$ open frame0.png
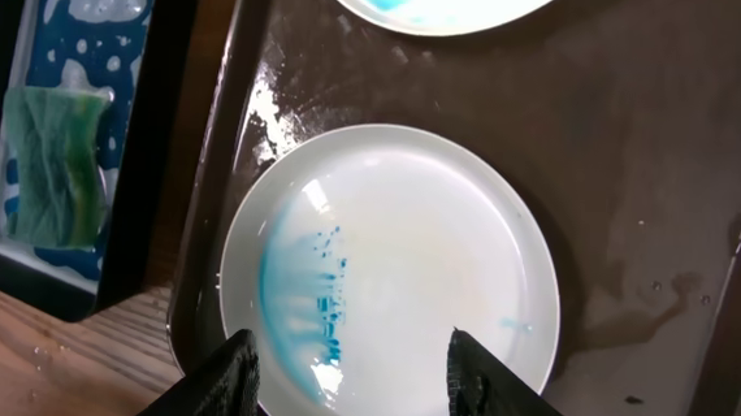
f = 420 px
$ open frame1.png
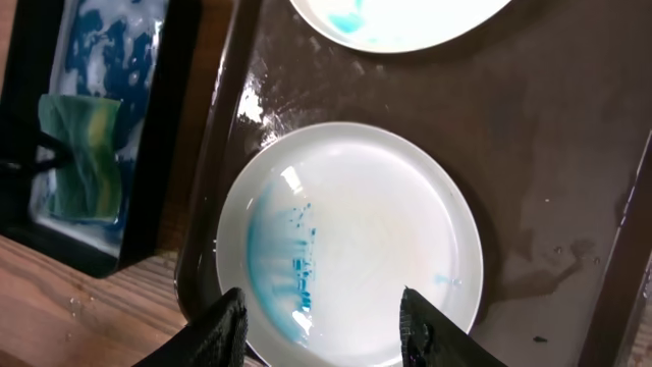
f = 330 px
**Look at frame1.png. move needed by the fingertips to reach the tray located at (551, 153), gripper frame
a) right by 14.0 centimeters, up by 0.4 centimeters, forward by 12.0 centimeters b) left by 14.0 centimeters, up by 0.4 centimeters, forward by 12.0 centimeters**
a)

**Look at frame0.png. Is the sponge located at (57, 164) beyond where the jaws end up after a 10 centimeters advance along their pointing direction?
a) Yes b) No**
a)

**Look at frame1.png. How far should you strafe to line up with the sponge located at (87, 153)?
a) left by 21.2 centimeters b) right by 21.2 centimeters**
a)

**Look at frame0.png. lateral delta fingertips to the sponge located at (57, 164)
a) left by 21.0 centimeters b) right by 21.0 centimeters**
a)

